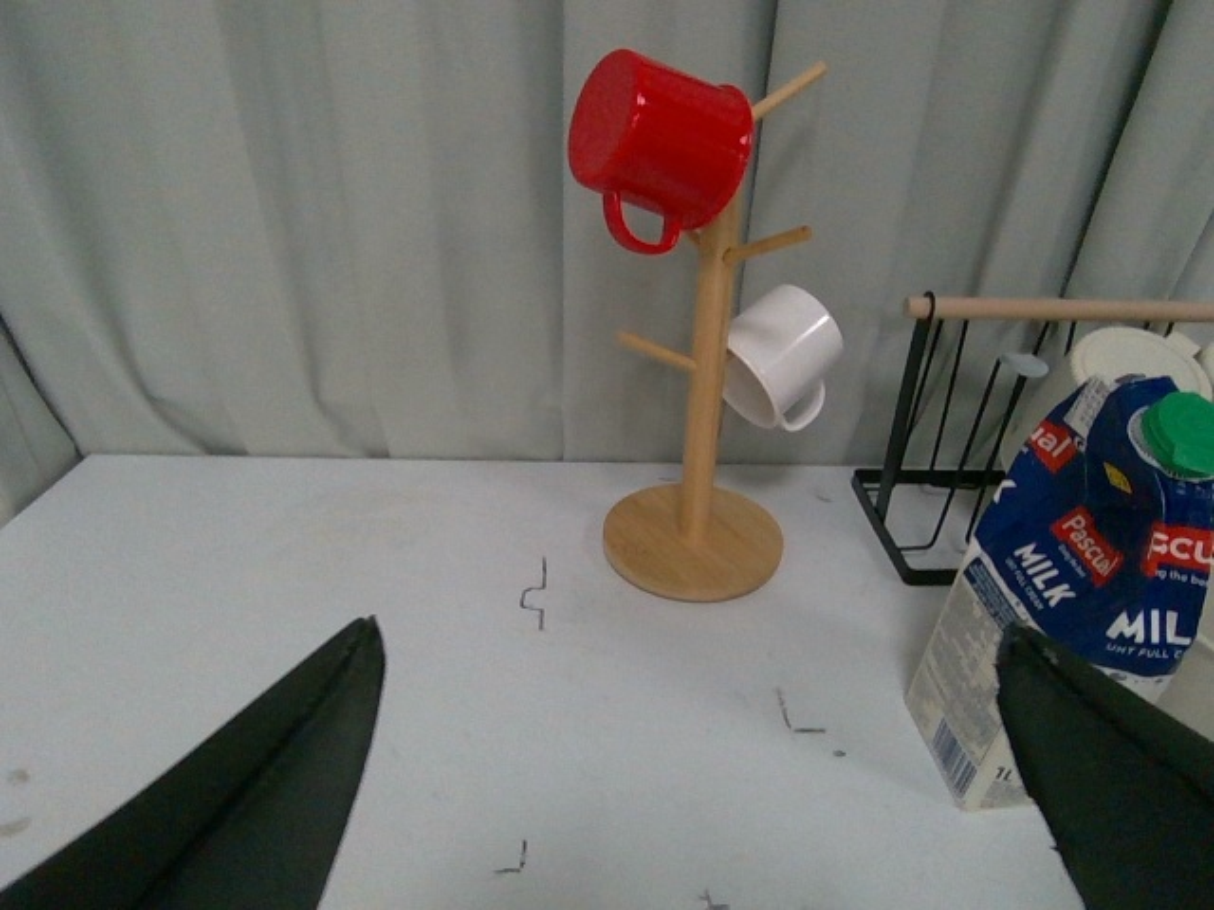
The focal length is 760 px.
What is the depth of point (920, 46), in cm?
44.6
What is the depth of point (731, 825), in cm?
35.7
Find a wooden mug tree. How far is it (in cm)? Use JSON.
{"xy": [689, 539], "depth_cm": 52.7}
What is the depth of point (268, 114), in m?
0.465
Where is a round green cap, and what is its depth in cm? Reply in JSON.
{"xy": [1178, 425], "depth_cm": 27.5}
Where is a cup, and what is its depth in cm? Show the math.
Pixel: (659, 137)
Edge pixels: (622, 245), (682, 73)
Size in pixels = √((682 - 622)² + (245 - 73)²) = 182 px
Actual size ≈ 8.3 cm
Depth = focal length · actual size / size in pixels = 760 · 8.3 / 182 = 34.7 cm
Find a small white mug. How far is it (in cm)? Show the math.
Pixel: (786, 342)
Edge pixels: (756, 423), (802, 290)
Size in pixels = √((802 - 756)² + (423 - 290)²) = 141 px
Actual size ≈ 9.0 cm
Depth = focal length · actual size / size in pixels = 760 · 9.0 / 141 = 48.5 cm
